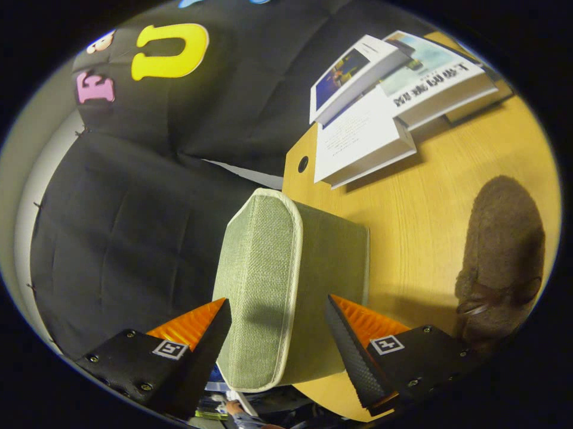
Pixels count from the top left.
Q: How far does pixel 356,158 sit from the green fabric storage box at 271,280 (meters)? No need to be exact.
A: Just about 0.19 meters.
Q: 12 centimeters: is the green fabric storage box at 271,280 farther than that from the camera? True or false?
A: True
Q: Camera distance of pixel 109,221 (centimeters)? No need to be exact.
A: It's 69 centimeters away.
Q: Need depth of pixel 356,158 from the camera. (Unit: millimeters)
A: Looks like 226 millimeters.
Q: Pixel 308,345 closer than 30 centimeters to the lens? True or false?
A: True
